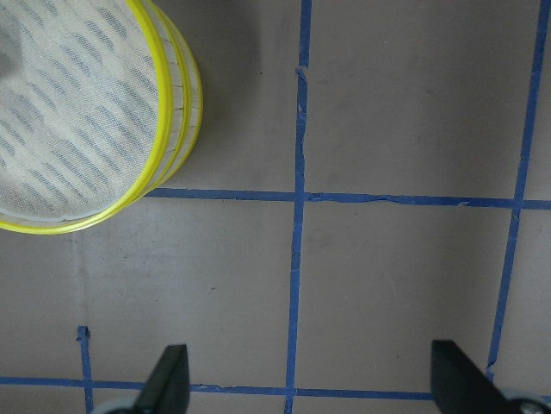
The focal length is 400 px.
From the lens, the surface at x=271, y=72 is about 41 cm away.
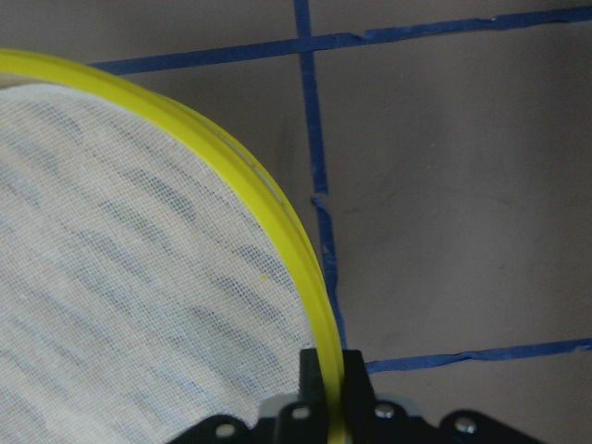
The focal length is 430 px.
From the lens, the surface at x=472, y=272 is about 31 cm away.
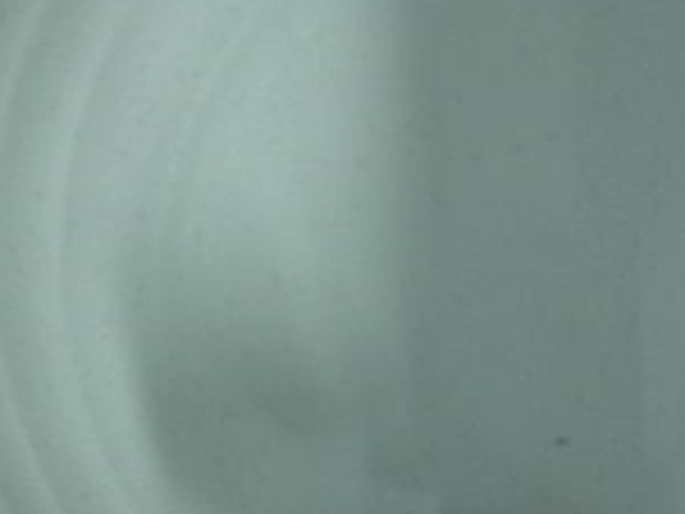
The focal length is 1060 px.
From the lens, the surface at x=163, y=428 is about 15 cm away.
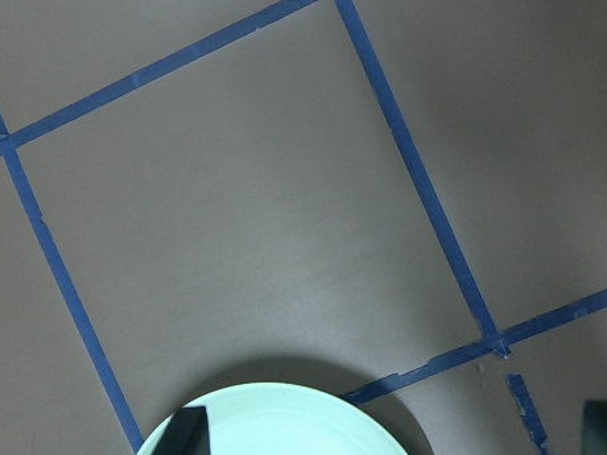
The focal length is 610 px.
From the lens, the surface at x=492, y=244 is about 36 cm away.
